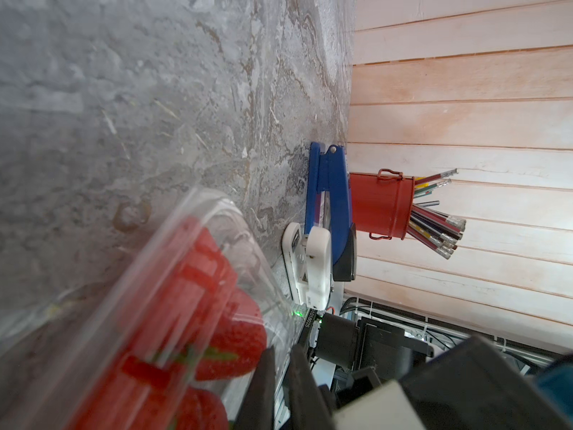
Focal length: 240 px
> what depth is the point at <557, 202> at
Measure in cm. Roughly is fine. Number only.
44
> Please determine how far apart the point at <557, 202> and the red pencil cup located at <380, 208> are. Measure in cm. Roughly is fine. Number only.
36
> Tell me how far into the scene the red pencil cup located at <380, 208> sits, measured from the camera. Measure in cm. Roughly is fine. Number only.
36
